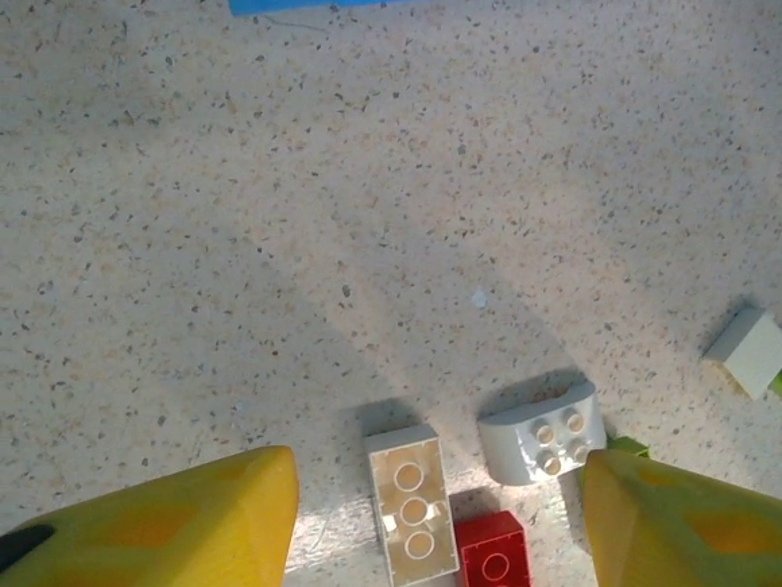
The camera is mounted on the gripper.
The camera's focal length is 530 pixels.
Prompt: For someone facing the camera, would it be right to tell them the curved white brick at pixel column 542, row 431 is on their right compared to the small white brick at pixel column 750, row 352?
A: yes
B: no
Response: A

Prompt: With x increasing to the right across the image, is the x-coordinate of the curved white brick at pixel column 542, row 431 less than that of the small white brick at pixel column 750, row 352?
A: no
B: yes
Response: B

